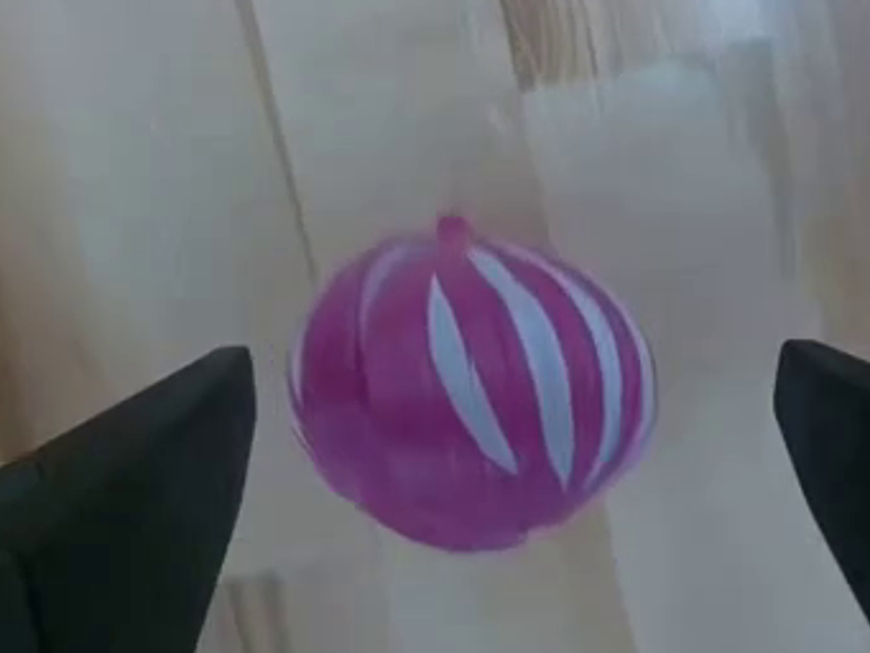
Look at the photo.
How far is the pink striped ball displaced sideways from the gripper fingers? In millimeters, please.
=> 6 left
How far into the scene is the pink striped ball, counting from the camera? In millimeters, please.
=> 105
